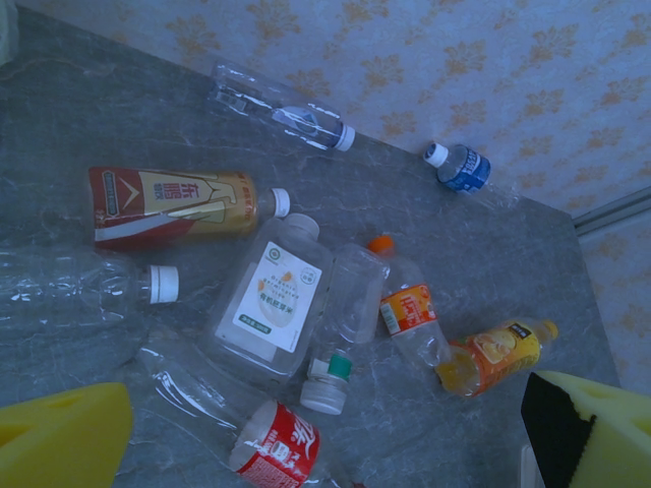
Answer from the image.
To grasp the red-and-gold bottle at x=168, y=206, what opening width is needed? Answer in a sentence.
The real width of the red-and-gold bottle at x=168, y=206 is roughly 2.4 in.
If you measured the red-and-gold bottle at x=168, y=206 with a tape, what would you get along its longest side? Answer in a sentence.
The overall length of the red-and-gold bottle at x=168, y=206 works out to 7.0 in.
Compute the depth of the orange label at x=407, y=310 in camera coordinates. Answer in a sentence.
In camera coordinates, the orange label at x=407, y=310 has a depth of 16.9 in.
